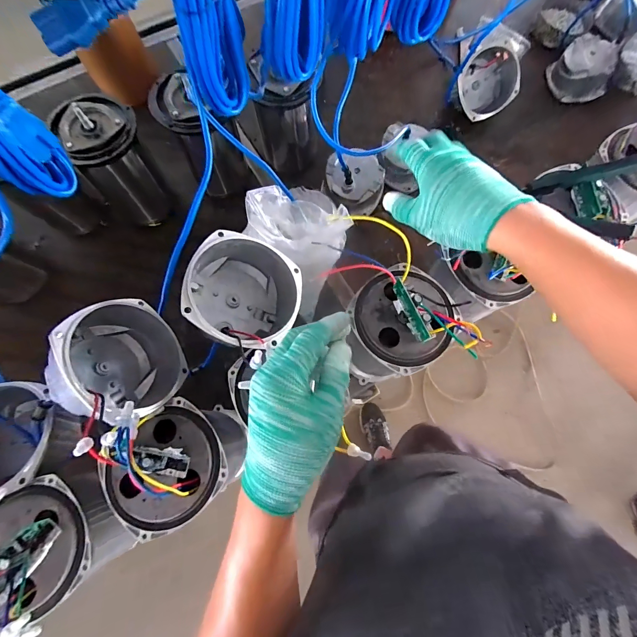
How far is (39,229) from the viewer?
0.681 meters

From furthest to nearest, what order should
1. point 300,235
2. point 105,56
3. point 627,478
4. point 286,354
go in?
1. point 627,478
2. point 105,56
3. point 300,235
4. point 286,354

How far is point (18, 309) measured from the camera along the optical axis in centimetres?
70.7

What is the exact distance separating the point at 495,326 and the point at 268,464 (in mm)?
1473

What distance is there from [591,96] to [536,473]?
4.534 ft

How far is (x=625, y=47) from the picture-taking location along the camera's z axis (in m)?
0.770

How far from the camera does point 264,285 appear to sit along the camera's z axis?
1.492 feet

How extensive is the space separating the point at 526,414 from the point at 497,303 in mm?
1285

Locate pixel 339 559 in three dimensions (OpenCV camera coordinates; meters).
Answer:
(0.020, 0.226, 0.301)

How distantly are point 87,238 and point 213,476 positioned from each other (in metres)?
0.663

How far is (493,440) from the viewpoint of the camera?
1.476 m

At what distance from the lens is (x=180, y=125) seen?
21.30 inches

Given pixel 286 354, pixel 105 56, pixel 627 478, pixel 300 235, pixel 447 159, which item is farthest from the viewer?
pixel 627 478

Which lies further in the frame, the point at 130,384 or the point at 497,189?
the point at 130,384

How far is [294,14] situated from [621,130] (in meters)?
0.531

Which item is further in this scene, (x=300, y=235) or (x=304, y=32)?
(x=300, y=235)

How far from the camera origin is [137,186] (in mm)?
631

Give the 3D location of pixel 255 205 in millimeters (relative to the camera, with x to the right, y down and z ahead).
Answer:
(-102, -183, 516)

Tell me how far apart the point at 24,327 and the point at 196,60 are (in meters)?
0.719

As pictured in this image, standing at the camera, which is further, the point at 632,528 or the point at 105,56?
the point at 632,528

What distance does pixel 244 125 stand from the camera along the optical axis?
0.745m

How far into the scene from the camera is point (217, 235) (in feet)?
1.227

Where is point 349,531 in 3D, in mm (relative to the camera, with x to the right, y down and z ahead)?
(32, 223, 335)
